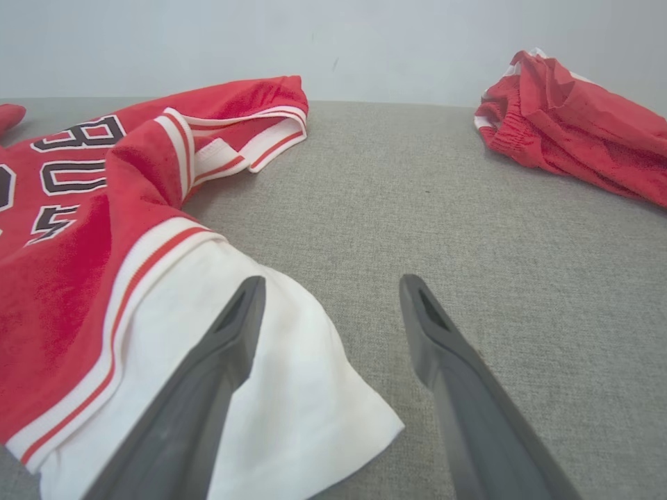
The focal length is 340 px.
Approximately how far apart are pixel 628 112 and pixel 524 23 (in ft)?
0.829

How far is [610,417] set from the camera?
0.416ft

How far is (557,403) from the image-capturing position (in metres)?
0.131

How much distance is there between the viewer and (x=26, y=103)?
0.392 meters

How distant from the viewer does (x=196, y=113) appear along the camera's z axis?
0.806 ft

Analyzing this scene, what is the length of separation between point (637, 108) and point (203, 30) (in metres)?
0.535

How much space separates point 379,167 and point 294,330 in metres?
0.147

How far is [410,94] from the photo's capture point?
19.92 inches

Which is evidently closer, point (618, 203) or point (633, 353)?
point (633, 353)

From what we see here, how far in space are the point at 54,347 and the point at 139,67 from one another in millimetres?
554

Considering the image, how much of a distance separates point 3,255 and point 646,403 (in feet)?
1.033

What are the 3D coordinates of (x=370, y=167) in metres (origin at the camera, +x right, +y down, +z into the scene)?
(0.028, -0.060, 0.245)

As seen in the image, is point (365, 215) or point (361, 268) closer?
point (361, 268)

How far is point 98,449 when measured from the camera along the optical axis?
0.406ft

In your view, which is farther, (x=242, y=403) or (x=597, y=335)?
(x=597, y=335)

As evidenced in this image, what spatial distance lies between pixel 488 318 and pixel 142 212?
15.5 cm

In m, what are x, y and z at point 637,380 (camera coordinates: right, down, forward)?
(0.128, 0.055, 0.136)

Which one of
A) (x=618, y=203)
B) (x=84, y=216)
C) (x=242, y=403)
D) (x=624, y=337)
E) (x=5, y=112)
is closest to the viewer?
(x=242, y=403)

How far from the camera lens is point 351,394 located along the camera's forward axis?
13.2 centimetres

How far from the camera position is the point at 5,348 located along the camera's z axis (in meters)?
0.139

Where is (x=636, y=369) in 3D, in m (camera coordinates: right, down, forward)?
(0.130, 0.051, 0.139)

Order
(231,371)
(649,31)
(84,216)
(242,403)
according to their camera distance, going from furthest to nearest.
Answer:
(649,31)
(84,216)
(242,403)
(231,371)

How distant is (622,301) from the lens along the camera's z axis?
0.528ft
